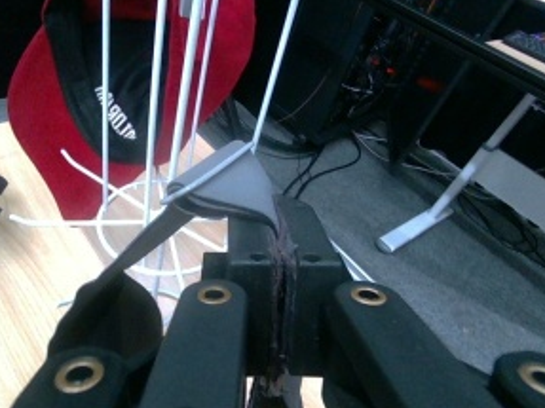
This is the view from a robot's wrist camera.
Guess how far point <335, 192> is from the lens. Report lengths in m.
1.761
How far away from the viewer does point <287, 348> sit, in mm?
85
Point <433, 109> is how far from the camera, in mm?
1567
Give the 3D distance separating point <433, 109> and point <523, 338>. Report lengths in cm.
84.7
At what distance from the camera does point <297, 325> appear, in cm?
8.3
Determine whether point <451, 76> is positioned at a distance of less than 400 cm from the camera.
yep
